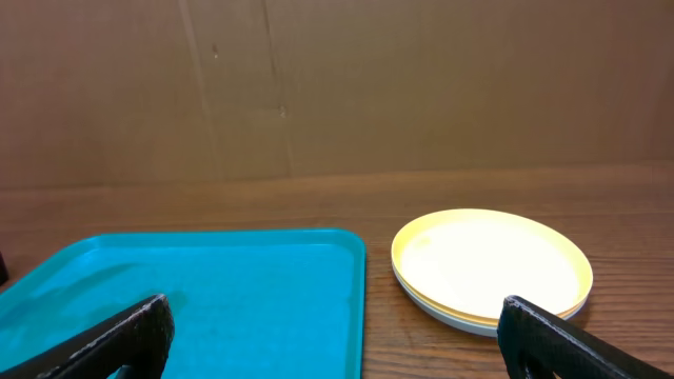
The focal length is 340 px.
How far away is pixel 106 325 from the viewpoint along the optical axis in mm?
72

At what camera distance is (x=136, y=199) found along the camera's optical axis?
2.097 feet

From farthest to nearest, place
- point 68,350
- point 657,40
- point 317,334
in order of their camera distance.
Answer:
1. point 657,40
2. point 317,334
3. point 68,350

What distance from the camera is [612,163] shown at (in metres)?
0.575

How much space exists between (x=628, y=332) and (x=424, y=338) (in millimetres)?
167

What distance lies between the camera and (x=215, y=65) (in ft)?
1.956

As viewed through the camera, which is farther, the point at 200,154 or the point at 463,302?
the point at 200,154

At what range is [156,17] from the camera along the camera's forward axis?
57.4cm

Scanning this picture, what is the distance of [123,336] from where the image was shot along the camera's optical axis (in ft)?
0.243

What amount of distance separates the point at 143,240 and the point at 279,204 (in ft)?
0.664

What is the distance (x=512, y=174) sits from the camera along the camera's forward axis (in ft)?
1.892

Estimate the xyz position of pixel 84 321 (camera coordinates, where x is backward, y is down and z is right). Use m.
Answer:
(-0.355, 0.140, -0.261)

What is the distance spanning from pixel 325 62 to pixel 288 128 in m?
0.136

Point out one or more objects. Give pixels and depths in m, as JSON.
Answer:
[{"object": "bare turquoise plastic tray", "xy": [211, 285], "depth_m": 0.387}]

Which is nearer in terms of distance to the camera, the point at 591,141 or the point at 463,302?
the point at 463,302

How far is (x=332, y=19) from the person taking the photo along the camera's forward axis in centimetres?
54.4

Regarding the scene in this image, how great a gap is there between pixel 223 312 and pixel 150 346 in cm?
28.7

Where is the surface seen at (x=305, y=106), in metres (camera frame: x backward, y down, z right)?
(-0.607, -0.144, -0.050)
